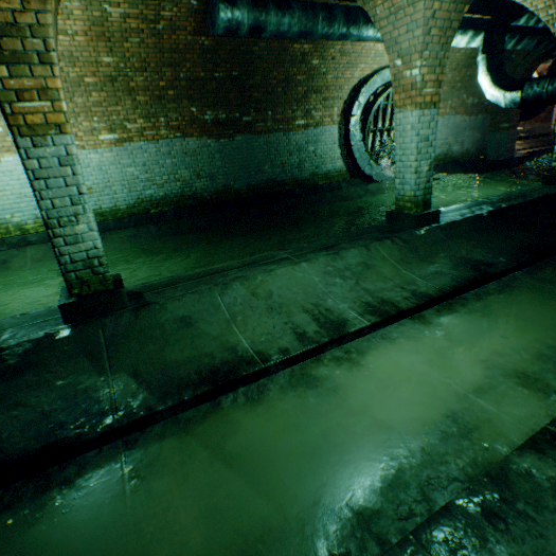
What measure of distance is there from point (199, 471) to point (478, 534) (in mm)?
1633

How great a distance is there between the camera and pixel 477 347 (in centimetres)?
327

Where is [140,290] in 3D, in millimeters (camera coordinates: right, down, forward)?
(-1698, 149, 4194)

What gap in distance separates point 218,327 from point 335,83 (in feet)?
28.4

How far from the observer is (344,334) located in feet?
11.5

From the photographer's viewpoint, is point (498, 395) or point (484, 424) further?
point (498, 395)

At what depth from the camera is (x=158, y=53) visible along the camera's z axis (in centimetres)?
700

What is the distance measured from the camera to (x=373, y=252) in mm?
4918

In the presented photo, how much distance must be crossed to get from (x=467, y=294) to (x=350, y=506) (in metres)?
3.21

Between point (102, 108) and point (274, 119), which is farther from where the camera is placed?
point (274, 119)

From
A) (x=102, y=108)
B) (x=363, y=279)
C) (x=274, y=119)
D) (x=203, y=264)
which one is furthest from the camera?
(x=274, y=119)

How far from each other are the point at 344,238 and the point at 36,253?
6.37 m

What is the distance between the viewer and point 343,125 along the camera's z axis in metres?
10.2

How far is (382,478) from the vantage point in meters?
2.15

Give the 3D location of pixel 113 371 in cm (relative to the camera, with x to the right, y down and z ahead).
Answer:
(-151, 85, 316)

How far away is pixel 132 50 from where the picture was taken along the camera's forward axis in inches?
266

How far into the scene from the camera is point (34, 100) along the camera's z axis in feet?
9.53

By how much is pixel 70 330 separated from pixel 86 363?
44cm

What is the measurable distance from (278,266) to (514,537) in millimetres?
3386

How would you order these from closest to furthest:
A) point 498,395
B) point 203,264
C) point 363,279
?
point 498,395 < point 363,279 < point 203,264

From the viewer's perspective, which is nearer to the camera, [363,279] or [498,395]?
[498,395]

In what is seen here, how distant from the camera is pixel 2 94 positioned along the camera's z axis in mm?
2797

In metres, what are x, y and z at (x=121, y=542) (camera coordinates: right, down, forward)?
(-0.88, 1.49, 1.96)
